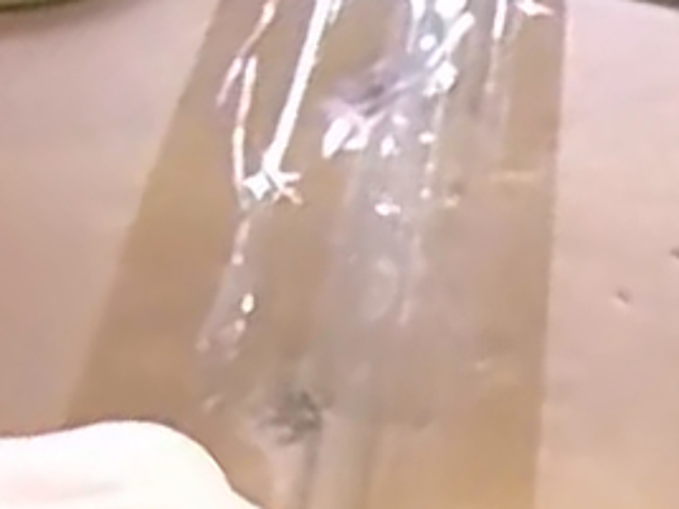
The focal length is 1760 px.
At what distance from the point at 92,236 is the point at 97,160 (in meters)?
0.036

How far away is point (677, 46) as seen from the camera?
1.772 feet

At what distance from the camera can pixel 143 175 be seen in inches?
20.78

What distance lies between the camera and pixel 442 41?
21.80 inches

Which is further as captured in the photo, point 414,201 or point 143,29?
point 143,29

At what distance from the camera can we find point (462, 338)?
44.1 centimetres

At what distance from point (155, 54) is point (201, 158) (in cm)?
6.2

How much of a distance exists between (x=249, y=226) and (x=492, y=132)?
0.250 feet

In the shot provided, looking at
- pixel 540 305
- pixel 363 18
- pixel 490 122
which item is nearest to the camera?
pixel 540 305

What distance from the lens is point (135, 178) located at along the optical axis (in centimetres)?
52.6

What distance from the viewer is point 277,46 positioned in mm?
571

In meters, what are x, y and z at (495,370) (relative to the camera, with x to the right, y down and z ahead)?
(0.038, 0.028, 0.432)

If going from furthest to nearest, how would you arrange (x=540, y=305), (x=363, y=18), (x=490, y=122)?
(x=363, y=18)
(x=490, y=122)
(x=540, y=305)

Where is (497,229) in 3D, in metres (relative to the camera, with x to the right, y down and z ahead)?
(0.043, -0.007, 0.480)

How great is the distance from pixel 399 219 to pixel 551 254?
44mm

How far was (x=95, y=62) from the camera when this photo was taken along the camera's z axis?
0.571 m

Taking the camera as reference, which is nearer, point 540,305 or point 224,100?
point 540,305

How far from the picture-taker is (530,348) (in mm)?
439

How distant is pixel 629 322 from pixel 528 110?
0.315 feet

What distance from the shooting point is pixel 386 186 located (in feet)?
1.639

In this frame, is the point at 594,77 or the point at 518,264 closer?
the point at 518,264

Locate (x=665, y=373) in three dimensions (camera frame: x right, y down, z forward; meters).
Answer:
(0.080, 0.029, 0.431)
